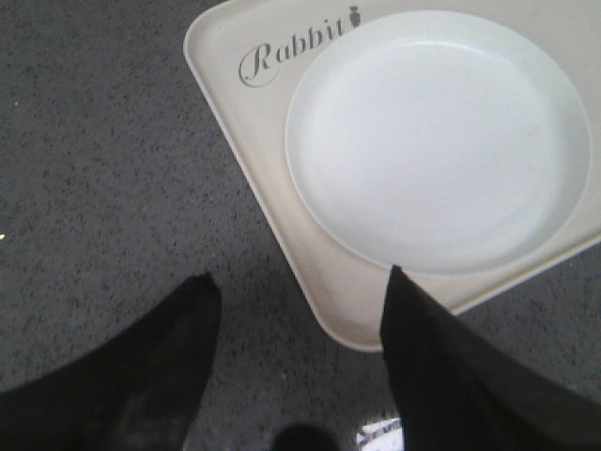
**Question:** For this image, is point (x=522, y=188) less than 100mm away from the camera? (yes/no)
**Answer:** no

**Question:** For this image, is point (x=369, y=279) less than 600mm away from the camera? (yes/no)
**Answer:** yes

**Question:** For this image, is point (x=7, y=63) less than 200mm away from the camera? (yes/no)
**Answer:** no

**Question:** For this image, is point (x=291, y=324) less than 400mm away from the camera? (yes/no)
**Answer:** yes

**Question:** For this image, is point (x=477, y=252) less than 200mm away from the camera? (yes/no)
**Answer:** no

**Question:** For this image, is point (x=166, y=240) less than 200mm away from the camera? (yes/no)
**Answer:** no

